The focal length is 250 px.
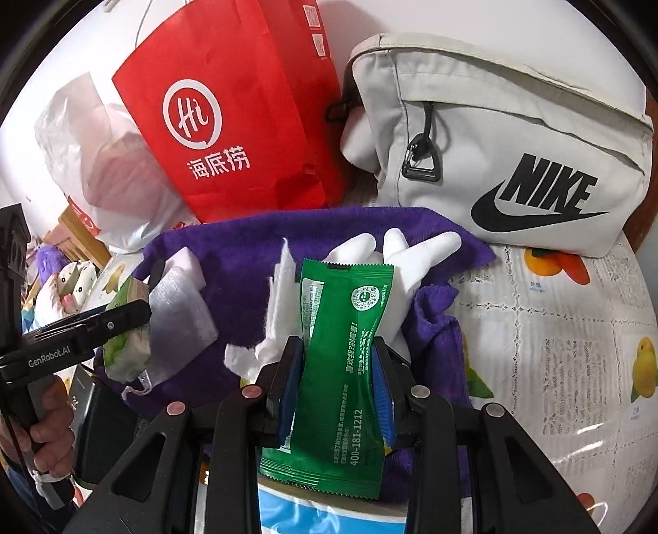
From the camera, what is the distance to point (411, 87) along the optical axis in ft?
0.468

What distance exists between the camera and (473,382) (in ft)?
0.475

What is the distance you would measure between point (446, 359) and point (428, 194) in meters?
0.130

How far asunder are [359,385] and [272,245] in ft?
0.587

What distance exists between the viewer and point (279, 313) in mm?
139

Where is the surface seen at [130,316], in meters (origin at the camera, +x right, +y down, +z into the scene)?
(-0.145, 0.026, 0.135)

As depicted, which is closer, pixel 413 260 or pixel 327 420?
pixel 327 420

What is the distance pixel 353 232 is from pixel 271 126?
0.400ft

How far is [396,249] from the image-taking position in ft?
0.549

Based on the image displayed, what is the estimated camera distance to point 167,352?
0.642 feet

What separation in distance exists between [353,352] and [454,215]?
0.146 metres

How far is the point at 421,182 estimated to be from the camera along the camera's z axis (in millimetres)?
185

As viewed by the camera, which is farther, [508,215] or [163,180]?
[163,180]

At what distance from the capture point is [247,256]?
257mm

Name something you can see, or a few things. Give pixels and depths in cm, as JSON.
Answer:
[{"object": "dark green sachet", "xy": [341, 369], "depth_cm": 11.4}]

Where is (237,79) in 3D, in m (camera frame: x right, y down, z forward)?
(-0.082, -0.168, 0.151)

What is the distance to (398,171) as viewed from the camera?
0.194 m

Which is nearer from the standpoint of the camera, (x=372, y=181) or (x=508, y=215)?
(x=508, y=215)
